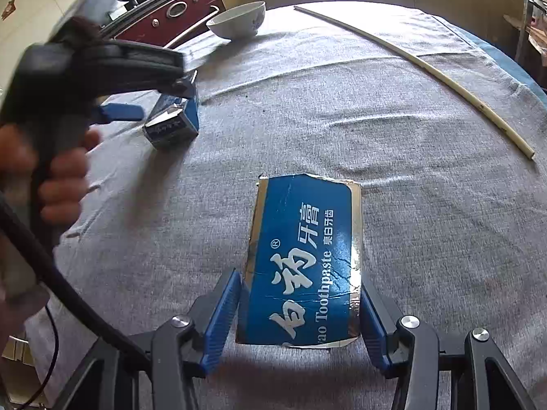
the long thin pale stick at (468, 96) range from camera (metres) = 0.19
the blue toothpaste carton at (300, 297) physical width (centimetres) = 5
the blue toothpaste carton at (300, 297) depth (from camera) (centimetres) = 10
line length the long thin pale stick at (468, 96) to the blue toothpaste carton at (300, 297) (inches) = 9
